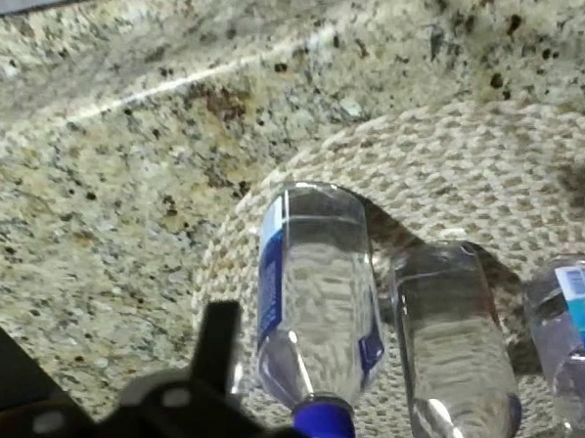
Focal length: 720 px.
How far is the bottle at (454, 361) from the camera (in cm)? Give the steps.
Real span ≈ 6.5 cm
Edges: (404, 369), (508, 354)
Span in pixels = √((508 - 404)² + (369 - 354)²) = 105 px
Depth = focal length · real span / span in pixels = 720 · 6.5 / 105 = 44.6 cm
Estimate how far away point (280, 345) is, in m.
0.370
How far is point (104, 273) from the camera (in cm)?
51.6
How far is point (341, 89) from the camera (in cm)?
42.1
